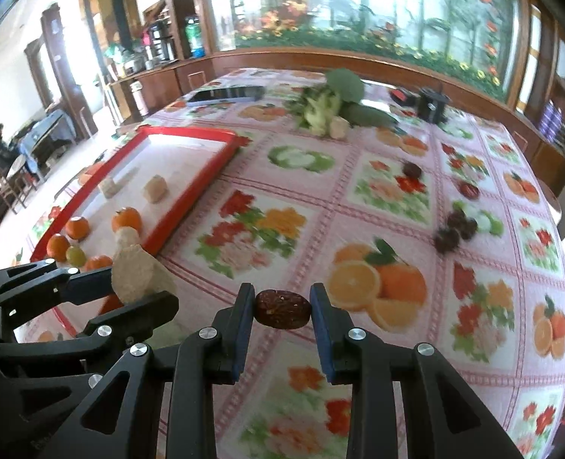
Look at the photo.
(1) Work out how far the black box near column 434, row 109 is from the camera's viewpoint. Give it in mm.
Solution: 328
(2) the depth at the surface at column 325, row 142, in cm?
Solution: 30.0
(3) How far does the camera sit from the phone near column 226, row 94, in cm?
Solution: 43.4
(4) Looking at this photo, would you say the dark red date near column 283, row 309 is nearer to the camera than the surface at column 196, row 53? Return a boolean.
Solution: true
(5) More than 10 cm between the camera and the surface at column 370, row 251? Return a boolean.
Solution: true
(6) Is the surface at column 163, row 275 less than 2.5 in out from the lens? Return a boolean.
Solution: false
